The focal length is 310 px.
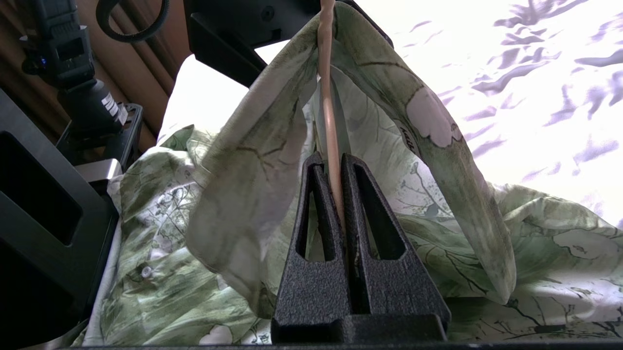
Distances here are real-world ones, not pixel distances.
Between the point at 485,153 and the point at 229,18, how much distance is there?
30.0cm

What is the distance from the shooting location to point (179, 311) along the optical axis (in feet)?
0.999

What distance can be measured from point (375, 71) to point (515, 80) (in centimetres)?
39.7

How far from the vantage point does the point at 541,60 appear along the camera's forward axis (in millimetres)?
438

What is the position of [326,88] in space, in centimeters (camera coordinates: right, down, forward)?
(0.6, -3.6, 12.8)

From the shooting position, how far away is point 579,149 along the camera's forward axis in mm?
317

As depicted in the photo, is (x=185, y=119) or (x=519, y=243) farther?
(x=185, y=119)

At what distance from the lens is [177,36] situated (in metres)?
1.395

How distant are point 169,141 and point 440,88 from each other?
430 mm

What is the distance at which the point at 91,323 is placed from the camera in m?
0.365

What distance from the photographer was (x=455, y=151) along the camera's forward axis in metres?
0.129

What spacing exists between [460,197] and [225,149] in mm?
107

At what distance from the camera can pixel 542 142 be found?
33.6cm

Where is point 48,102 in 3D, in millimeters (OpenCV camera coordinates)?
(-1053, -296, 1240)

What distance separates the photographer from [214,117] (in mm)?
562

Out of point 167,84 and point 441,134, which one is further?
point 167,84
